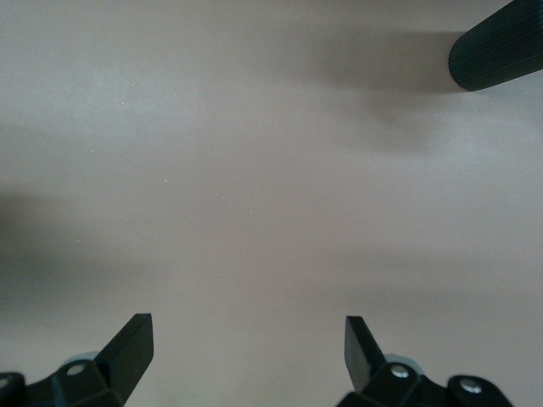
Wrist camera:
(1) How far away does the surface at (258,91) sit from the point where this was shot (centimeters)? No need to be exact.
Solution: 54
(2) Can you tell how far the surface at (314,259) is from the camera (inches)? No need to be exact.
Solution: 23
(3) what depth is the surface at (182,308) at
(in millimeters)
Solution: 591
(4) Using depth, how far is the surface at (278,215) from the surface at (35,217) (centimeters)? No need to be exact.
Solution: 42
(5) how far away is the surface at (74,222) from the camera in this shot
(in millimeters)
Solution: 566
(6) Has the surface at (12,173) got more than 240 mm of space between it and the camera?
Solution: Yep
